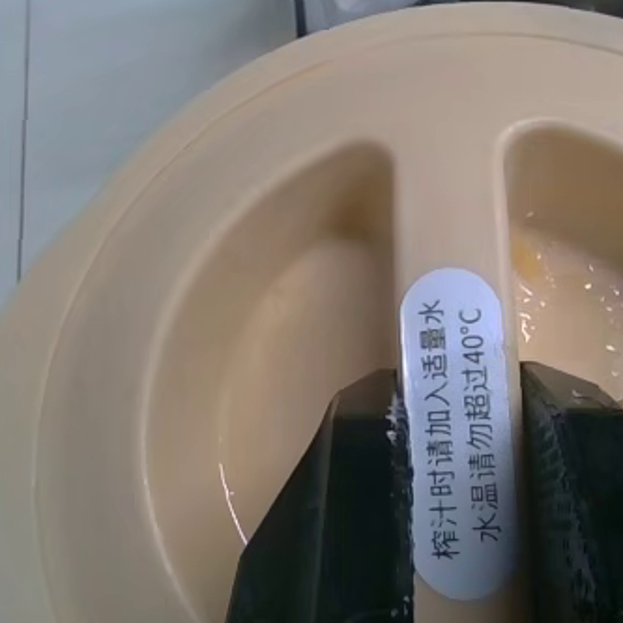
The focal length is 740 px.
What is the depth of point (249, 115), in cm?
11.7
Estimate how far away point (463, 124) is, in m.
0.109
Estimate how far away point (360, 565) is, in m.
0.063
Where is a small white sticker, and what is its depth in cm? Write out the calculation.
Location: (453, 333)
Endpoints: (449, 268), (468, 598)
Apparent size = sqrt((468 - 449)^2 + (598 - 268)^2) = 331 px
Actual size ≈ 4.1 cm
Depth = focal length * actual size / apparent size = 740 * 4.1 / 331 = 9.2 cm
